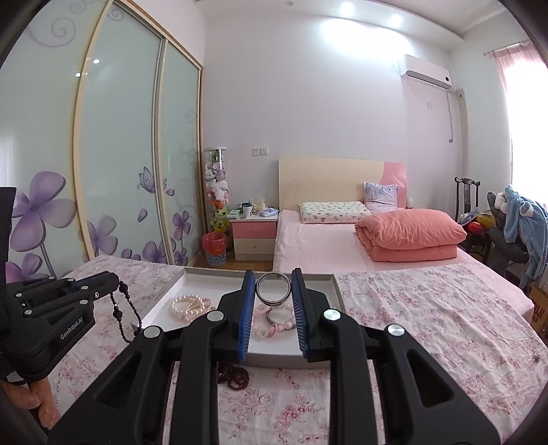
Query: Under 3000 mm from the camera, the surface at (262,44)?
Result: Yes
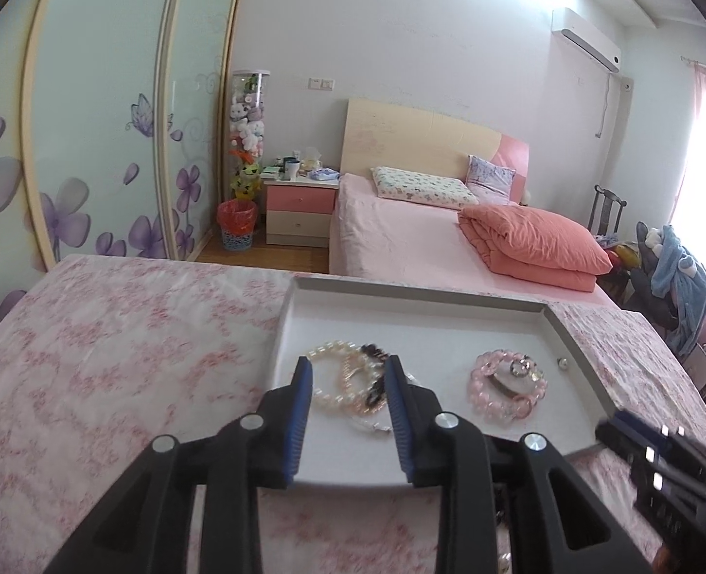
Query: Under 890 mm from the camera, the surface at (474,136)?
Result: No
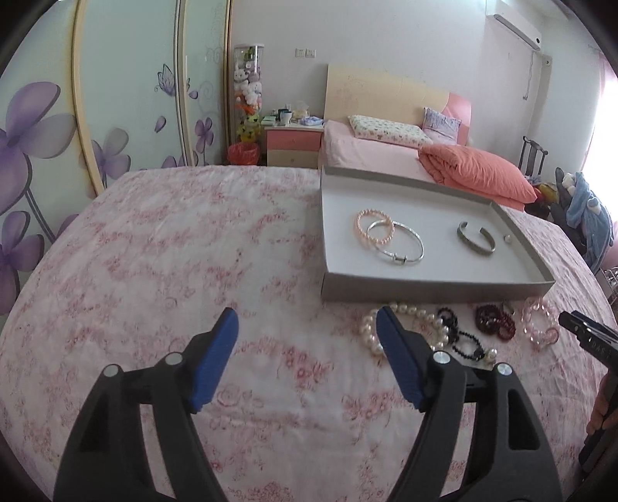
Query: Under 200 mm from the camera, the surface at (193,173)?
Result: No
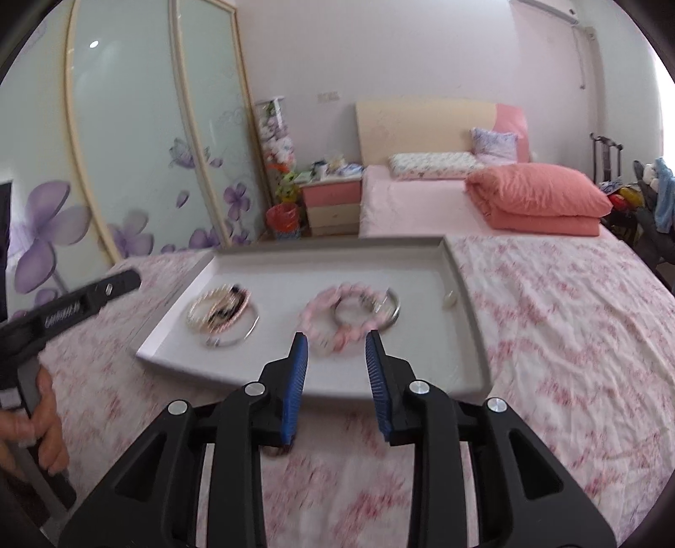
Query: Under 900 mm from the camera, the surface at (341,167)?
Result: No
